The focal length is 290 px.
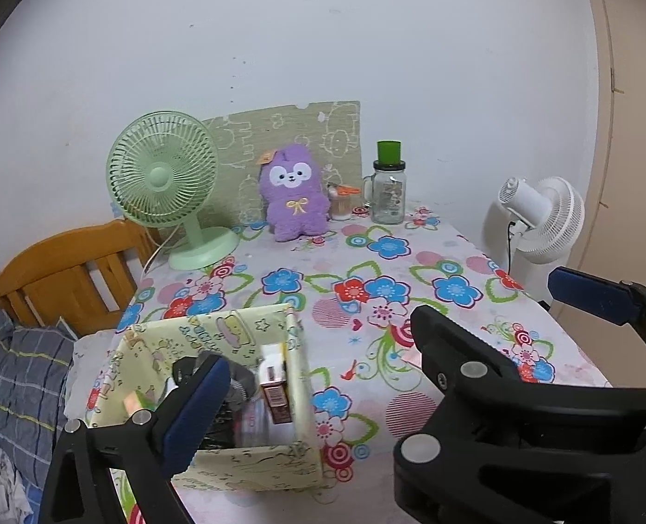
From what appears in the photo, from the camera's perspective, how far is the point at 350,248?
561mm

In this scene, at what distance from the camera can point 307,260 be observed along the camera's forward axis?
0.541 m

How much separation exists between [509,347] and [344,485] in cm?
26.7

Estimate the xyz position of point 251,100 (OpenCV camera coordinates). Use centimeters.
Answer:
(-17.2, -37.9, 57.8)

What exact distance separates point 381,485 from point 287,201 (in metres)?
0.531

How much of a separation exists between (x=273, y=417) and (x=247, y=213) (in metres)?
0.569

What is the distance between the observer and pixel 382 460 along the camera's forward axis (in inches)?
8.51

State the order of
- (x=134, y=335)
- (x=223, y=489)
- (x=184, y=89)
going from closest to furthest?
(x=223, y=489) → (x=134, y=335) → (x=184, y=89)

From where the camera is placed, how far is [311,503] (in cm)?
18.5

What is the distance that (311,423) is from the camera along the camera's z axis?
18.8 centimetres

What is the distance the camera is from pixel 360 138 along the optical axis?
67.2 cm

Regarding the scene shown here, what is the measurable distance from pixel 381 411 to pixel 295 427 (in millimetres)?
135

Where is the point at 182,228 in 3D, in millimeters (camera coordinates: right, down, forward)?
(-368, -90, 680)

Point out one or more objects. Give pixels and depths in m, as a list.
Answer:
- green lid (389,152): 0.568 m
- green desk fan (166,185): 0.423 m
- pale yellow fabric box (267,463): 0.151 m
- purple plush toy (294,197): 0.592 m
- small carton (274,391): 0.222 m

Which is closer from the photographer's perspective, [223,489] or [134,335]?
[223,489]

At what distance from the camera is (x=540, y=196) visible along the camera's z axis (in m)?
0.641

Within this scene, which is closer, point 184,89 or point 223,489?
point 223,489

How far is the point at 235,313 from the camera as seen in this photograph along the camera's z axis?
0.274 metres
